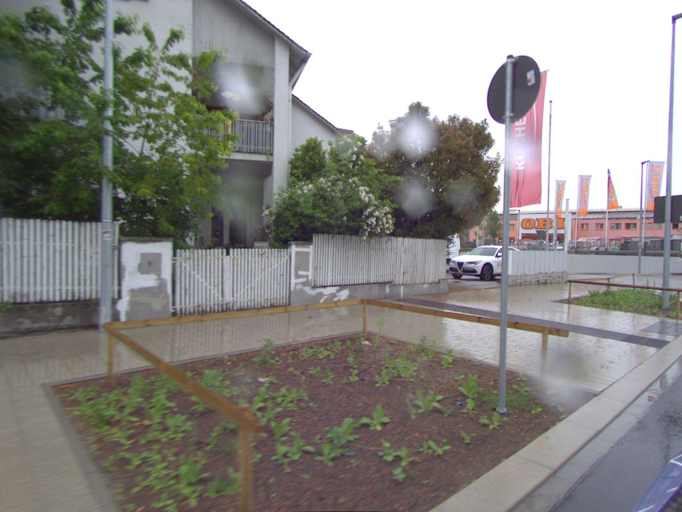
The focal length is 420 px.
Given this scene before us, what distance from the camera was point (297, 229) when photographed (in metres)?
9.75

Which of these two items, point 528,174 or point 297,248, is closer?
point 297,248

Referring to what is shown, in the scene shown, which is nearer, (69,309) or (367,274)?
(69,309)

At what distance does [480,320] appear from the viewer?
8.43 m

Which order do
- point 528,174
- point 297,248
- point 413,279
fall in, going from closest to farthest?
1. point 297,248
2. point 413,279
3. point 528,174

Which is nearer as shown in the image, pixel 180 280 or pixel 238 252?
pixel 180 280

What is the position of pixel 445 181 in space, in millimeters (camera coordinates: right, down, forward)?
(2955, -2019, 11926)

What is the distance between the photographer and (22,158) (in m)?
7.63

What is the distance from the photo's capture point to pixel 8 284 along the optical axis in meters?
6.21

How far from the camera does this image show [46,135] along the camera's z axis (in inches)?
244

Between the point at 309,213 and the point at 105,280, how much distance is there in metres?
4.27

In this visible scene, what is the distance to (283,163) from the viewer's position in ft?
40.9

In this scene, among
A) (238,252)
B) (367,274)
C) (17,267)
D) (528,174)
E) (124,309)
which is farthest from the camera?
(528,174)

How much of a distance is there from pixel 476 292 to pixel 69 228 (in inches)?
417

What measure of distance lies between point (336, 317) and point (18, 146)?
5.69 m

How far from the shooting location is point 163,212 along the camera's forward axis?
788 centimetres

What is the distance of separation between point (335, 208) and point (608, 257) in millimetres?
43324

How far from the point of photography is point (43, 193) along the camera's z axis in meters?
6.65

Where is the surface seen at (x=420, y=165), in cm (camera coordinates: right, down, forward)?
(249, -270, 1314)

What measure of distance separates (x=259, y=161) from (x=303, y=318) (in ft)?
20.9

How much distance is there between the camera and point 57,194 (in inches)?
284

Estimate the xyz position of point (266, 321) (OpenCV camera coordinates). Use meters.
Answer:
(-1.52, 1.28, 8.66)

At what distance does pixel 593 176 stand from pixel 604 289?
39156 mm
